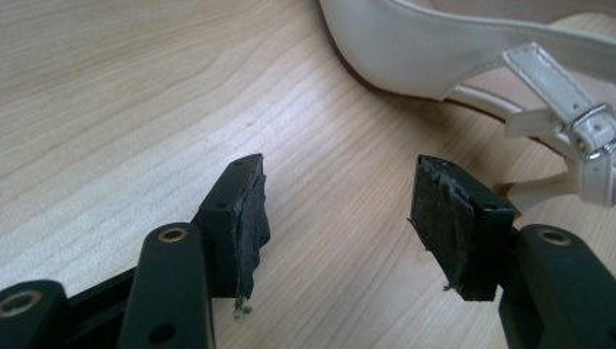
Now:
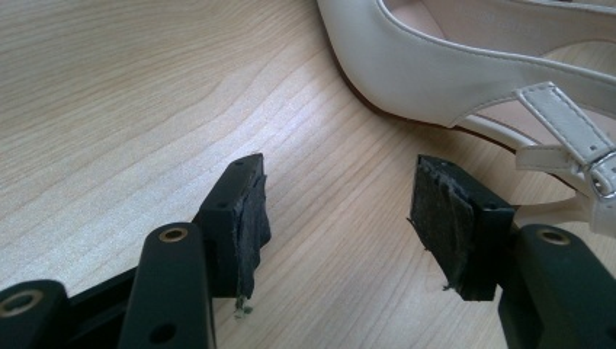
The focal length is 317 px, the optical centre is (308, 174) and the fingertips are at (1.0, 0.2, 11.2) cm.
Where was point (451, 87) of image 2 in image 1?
[440, 58]
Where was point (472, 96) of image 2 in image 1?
[461, 65]
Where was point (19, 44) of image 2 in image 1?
[24, 17]
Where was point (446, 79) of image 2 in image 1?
[436, 49]
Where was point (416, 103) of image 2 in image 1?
[407, 77]
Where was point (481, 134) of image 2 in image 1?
[472, 106]
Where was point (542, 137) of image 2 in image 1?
[529, 103]
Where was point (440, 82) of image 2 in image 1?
[430, 52]
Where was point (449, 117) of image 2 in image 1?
[439, 88]
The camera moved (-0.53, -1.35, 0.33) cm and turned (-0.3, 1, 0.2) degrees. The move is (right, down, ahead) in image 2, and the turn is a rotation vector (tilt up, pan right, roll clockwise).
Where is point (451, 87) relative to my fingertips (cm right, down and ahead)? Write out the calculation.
Same point in image 1: (440, 58)
Lens distortion: small
With the camera's turn undone = (440, 58) rotated by (0.3, -1, -0.2) degrees = (433, 56)
Parallax in y = 56 - 87 = -31 px
Pixels from centre = 56 - 174 = -118 px
Depth = (focal length * move down - pixels from centre * move ahead) / parallax = (317 * (-1.35) - (-118) * 0.33) / (-31) = (-427.95 - (-38.94)) / (-31) = -389.01 / (-31) = 12.5 cm
Right of the camera = (x - centre x) * depth / focal length = (451 - 308) * 12.5 / 317 = 5.6 cm
Down from the camera = (y - centre y) * depth / focal length = (87 - 174) * 12.5 / 317 = -3.4 cm
Offset = (right, down, depth) - fingertips = (5.6, -3.4, 12.5) - (1.0, 0.2, 11.2) = (4.6, -3.6, 1.3) cm
Would the fingertips close on that exact spot? no
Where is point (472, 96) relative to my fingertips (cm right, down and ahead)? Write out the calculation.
Same point in image 1: (461, 65)
Lens distortion: small
With the camera's turn undone = (461, 65) rotated by (0.3, -1, -0.2) degrees = (454, 64)
Parallax in y = 64 - 96 = -32 px
Pixels from centre = 64 - 174 = -110 px
Depth = (focal length * move down - pixels from centre * move ahead) / parallax = (317 * (-1.35) - (-110) * 0.33) / (-32) = (-427.95 - (-36.3)) / (-32) = -391.65 / (-32) = 12.2 cm
Right of the camera = (x - centre x) * depth / focal length = (472 - 308) * 12.2 / 317 = 6.3 cm
Down from the camera = (y - centre y) * depth / focal length = (96 - 174) * 12.2 / 317 = -3.0 cm
Offset = (right, down, depth) - fingertips = (6.3, -3.0, 12.2) - (1.0, 0.2, 11.2) = (5.3, -3.2, 1.0) cm
Would the fingertips close on that exact spot? no
